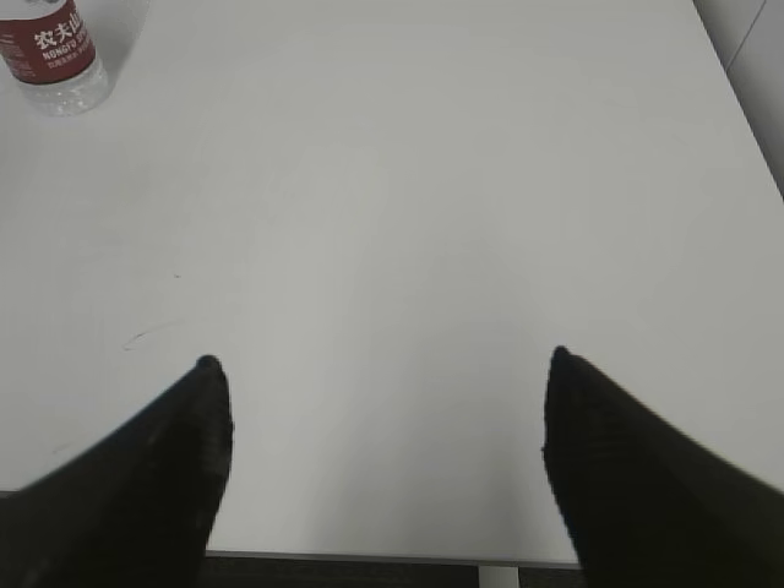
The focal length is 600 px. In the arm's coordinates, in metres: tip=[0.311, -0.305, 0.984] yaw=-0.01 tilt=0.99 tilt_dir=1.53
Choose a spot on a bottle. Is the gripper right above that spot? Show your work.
Bottle: pixel (47, 49)
Spot straight below the gripper: (364, 552)
Gap right in the image ≈ -0.230 m
Gap up in the image ≈ 0.326 m
Image right, in the arm's axes = (cos(yaw), sin(yaw)) = (cos(-0.01), sin(-0.01)) = (1.000, -0.010)
Image up, in the arm's axes = (-sin(yaw), cos(yaw)) = (0.010, 1.000)
Move = gap right × image right + gap up × image up = -0.230 × (1.000, -0.010) + 0.326 × (0.010, 1.000) = (-0.227, 0.328) m
New position = tip + move = (0.311, -0.305) + (-0.227, 0.328) = (0.084, 0.023) m
Distance to move = √((-0.227)² + 0.328²) = 0.399 m
Lined up (within 0.02 m)? 0.399 ≥ 0.02, so no
